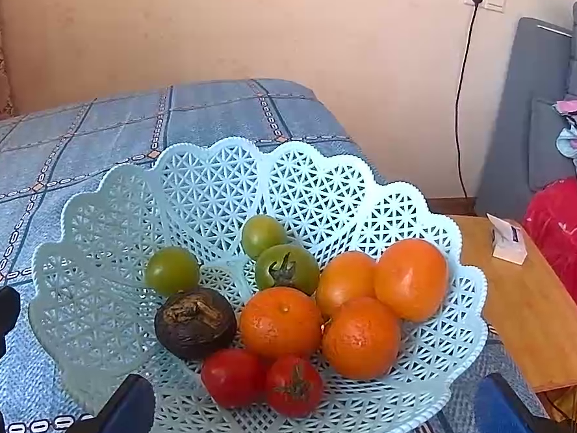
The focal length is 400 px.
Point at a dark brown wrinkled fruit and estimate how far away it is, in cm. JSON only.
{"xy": [193, 321], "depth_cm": 17.8}
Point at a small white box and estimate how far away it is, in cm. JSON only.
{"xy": [506, 236], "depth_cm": 97.7}
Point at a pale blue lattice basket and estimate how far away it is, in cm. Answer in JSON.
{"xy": [87, 243], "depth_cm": 18.7}
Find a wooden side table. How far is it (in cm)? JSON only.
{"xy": [530, 309], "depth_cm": 84.1}
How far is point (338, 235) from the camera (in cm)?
25.7
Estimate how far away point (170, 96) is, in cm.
49.6
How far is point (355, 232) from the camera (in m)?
0.254
